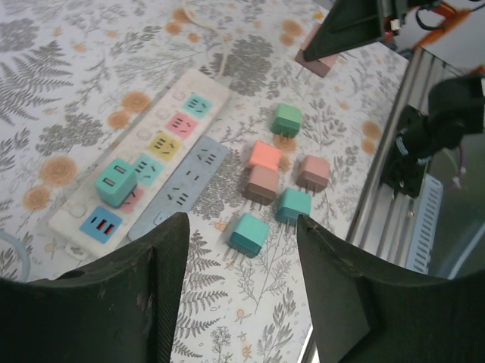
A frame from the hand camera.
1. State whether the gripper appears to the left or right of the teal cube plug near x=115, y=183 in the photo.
right
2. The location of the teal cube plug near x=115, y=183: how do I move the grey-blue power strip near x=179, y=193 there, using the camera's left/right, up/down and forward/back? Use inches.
2.1 left, 0.5 up, 2.5 back
